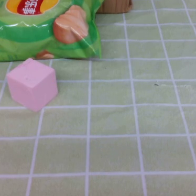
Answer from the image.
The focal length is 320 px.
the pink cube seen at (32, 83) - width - 55 millimeters
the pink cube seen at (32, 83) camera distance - 317 millimeters
